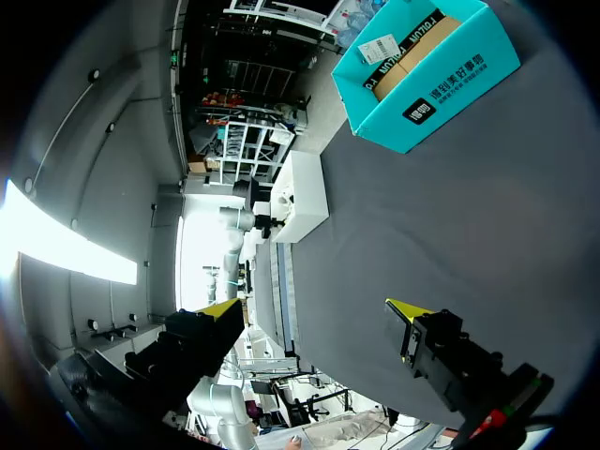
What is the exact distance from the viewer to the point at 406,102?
10.56 inches

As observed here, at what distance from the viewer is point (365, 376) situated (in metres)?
0.487

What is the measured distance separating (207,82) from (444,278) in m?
5.314

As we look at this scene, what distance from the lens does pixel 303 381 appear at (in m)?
2.075

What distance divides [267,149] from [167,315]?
4.809 meters

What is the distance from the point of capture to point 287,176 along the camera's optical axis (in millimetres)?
895

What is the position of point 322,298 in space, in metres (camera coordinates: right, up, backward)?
(0.036, -0.282, -0.784)

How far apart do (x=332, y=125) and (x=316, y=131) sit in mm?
531

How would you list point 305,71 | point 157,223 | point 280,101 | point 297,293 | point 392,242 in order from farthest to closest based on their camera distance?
point 157,223 > point 305,71 > point 280,101 > point 297,293 > point 392,242

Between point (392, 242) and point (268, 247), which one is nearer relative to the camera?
point (392, 242)

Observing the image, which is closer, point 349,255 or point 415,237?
point 415,237

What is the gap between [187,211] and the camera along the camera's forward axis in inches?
177.99

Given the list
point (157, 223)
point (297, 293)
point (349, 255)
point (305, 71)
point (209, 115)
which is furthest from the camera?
point (157, 223)

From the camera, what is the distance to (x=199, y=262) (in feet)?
14.141

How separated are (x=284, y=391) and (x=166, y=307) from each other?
3646mm

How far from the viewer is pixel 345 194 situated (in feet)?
2.183

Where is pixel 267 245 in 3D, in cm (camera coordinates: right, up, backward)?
(-44.0, -13.6, -182.1)

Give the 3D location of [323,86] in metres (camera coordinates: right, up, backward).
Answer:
(0.158, 2.371, -2.612)

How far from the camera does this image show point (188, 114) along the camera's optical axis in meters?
2.788

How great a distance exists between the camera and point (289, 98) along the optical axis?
4371 mm

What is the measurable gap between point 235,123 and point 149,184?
9.428ft

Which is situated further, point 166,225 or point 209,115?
point 166,225

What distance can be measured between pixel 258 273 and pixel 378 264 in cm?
202.9
